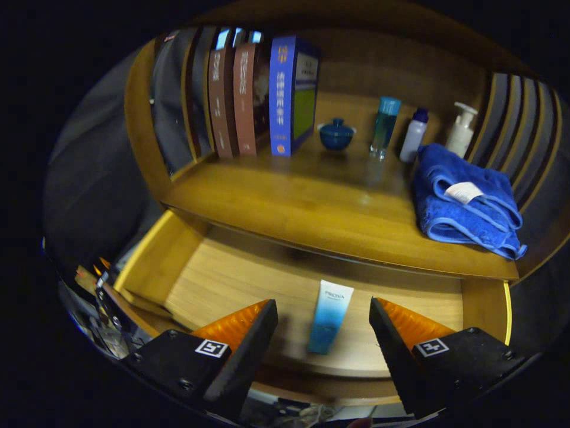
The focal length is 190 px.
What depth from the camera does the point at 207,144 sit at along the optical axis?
1.064 ft

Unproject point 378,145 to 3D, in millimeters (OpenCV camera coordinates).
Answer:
(171, -152, 319)

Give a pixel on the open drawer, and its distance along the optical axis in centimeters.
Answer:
[220,279], 27.4 centimeters

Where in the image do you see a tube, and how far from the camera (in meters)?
(328, 318), 0.208 meters

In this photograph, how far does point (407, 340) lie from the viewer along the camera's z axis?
0.063 meters

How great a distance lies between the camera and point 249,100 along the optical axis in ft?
0.859

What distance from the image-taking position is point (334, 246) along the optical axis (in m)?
0.182

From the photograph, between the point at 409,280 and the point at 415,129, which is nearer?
the point at 409,280

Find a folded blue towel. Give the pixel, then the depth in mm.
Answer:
(467, 200), 134 mm

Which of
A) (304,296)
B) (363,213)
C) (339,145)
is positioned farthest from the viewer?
(339,145)

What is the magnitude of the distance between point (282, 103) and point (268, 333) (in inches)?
12.81

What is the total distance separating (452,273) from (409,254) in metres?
0.058

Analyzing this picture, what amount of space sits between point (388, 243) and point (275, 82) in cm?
29.6

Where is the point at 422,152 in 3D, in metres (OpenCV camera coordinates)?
(0.199, -0.111, 0.225)

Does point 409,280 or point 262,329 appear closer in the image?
point 262,329

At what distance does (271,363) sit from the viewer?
176 mm

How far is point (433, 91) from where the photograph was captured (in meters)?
0.234

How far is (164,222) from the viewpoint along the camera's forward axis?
0.248 m

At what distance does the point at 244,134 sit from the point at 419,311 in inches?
16.87

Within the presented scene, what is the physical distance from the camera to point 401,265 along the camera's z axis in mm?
156
